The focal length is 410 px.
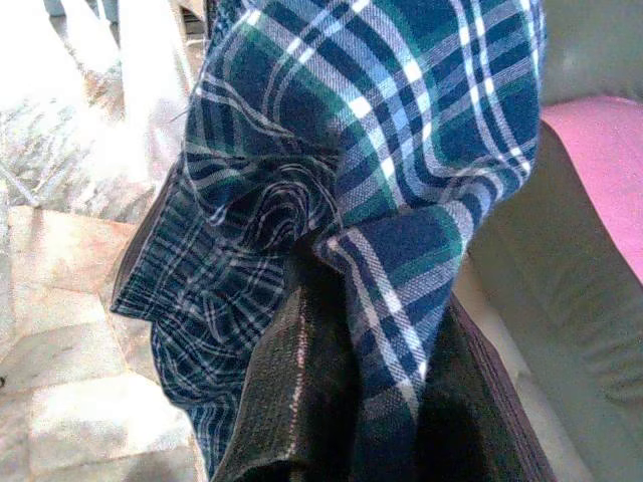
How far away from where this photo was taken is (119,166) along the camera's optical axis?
1.12 meters

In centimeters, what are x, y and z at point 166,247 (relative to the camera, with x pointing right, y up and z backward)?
(-5.4, -0.5, -14.2)

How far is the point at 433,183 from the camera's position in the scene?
2.86 inches

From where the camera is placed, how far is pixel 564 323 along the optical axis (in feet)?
2.08

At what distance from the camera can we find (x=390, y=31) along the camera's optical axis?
65 millimetres

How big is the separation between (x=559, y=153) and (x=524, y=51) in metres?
0.61

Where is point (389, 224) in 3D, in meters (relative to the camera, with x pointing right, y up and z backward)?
(0.010, 0.001, -0.062)

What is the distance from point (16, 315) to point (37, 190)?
36.4cm

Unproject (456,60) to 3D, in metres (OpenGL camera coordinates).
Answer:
(0.024, 0.030, -0.071)

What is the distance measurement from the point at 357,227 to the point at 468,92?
0.03m

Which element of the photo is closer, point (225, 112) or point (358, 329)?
point (358, 329)

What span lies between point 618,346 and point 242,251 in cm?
60.7

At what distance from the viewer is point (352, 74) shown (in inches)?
2.54

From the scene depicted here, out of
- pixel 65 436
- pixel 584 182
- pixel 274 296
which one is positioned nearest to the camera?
pixel 274 296

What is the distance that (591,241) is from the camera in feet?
1.83

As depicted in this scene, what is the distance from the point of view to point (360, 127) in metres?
0.07

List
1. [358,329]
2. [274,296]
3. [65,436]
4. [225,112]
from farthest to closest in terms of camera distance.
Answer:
[65,436], [274,296], [225,112], [358,329]

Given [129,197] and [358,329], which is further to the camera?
[129,197]

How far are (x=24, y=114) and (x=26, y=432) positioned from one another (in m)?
0.96

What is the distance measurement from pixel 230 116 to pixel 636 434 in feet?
2.32

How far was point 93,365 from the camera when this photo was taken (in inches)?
31.28

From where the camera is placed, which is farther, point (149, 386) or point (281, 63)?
point (149, 386)

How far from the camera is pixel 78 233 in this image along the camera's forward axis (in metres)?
0.98
